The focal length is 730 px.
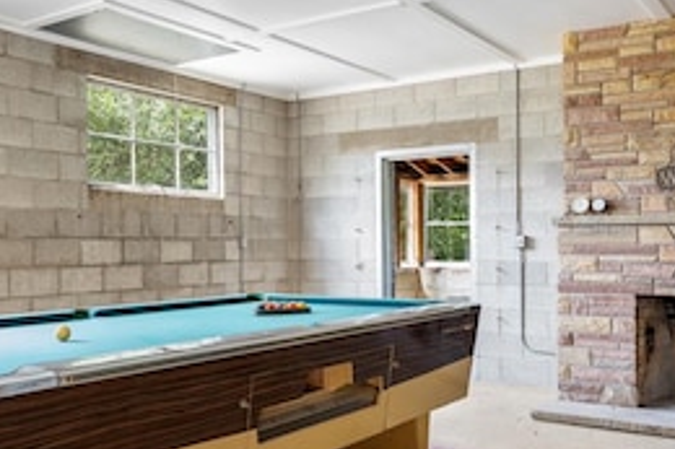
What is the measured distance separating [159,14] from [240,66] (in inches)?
54.1

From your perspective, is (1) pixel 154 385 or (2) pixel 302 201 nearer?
(1) pixel 154 385

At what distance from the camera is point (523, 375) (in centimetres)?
579

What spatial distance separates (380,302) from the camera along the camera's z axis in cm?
376

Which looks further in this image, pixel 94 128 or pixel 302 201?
pixel 302 201

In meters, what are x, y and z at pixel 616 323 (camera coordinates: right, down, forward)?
(1.79, 0.65, 4.82)

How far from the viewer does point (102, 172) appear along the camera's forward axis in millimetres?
5199

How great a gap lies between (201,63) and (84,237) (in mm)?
1624

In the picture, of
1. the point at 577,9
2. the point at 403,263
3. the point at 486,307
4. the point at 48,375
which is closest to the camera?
the point at 48,375

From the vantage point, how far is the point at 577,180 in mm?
5020

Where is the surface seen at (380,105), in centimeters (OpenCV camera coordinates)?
(35, -102, 651)

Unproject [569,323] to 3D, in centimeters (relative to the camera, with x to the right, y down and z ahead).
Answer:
(154, 68, 497)

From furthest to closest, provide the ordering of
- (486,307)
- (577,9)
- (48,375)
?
(486,307) > (577,9) > (48,375)

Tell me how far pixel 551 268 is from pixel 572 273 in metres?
0.73

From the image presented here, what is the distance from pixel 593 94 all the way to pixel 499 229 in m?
1.34

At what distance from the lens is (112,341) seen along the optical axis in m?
2.51

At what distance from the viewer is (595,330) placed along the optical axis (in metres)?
4.88

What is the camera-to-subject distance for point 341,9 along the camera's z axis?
4.41 metres

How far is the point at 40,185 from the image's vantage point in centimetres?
464

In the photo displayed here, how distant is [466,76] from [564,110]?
1197mm

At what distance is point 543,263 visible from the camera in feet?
18.9

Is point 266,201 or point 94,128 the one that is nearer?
point 94,128

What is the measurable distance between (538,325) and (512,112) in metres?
1.67
